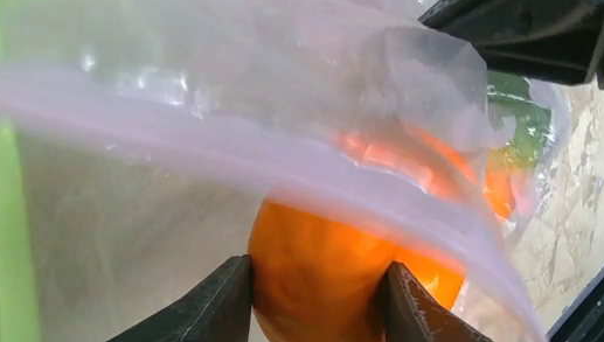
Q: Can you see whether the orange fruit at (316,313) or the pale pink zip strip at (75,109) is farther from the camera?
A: pale pink zip strip
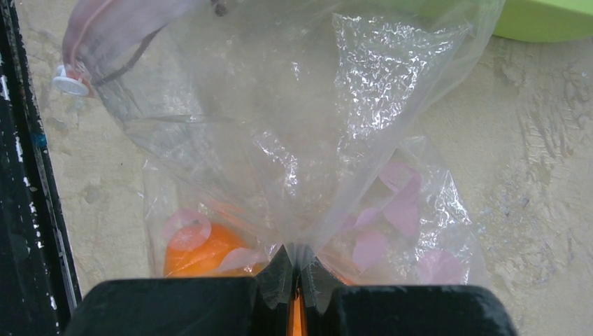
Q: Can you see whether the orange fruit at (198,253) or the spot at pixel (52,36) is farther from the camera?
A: spot at pixel (52,36)
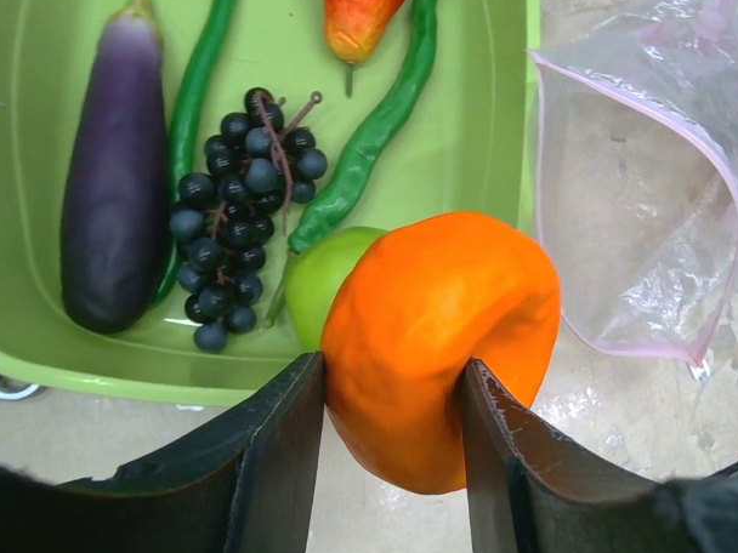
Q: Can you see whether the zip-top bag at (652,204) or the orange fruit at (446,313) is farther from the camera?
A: zip-top bag
